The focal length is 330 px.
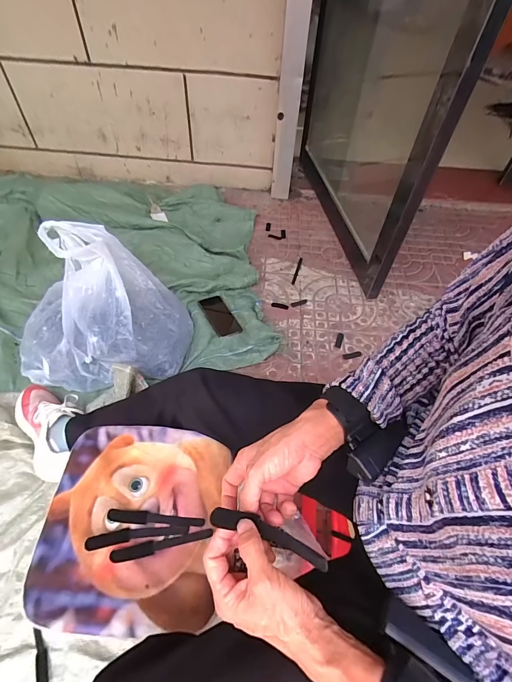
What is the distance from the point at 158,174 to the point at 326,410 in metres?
1.45

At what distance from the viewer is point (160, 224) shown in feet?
3.83

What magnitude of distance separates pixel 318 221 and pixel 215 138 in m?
0.54

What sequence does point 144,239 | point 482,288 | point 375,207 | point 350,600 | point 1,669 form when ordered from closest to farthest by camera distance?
point 482,288 < point 350,600 < point 1,669 < point 144,239 < point 375,207

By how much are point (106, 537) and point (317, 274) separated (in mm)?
1011

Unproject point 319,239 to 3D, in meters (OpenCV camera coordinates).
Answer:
(0.260, -0.415, 1.365)

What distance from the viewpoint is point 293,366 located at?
3.139 feet

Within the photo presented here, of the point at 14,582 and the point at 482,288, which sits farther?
the point at 14,582

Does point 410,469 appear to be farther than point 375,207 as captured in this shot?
No

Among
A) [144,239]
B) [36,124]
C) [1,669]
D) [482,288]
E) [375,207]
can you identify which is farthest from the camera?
[375,207]

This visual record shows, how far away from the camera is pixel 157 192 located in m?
1.42

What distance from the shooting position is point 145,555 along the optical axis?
0.45m

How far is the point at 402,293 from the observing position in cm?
119.2

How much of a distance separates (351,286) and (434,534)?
3.362 feet

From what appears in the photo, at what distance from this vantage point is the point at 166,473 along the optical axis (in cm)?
51.4

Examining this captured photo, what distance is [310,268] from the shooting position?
123.0cm

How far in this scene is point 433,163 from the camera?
0.77 meters

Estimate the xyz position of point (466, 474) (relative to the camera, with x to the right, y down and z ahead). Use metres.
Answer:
(0.140, 0.089, 0.222)

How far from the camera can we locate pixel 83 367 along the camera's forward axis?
80.9 centimetres

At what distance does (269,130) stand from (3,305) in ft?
3.79

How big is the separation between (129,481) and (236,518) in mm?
265

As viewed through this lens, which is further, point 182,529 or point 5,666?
point 5,666

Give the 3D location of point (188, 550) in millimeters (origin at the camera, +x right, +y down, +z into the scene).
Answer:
(-93, 288, 456)
